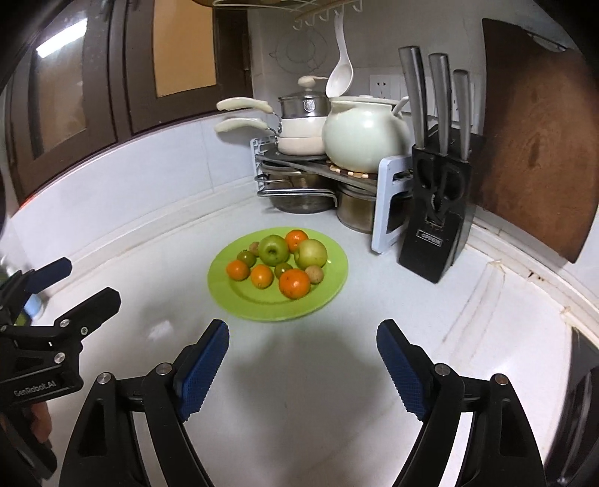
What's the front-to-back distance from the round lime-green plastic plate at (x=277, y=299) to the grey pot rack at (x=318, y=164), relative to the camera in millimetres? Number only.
106
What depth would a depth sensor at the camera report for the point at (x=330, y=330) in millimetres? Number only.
280
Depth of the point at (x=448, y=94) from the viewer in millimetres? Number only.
162
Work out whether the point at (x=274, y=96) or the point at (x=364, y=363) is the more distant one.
point at (x=274, y=96)
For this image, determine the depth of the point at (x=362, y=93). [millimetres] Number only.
452
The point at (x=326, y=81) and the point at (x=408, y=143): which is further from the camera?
point at (x=326, y=81)
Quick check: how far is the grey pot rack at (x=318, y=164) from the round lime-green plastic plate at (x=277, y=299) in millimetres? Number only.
270
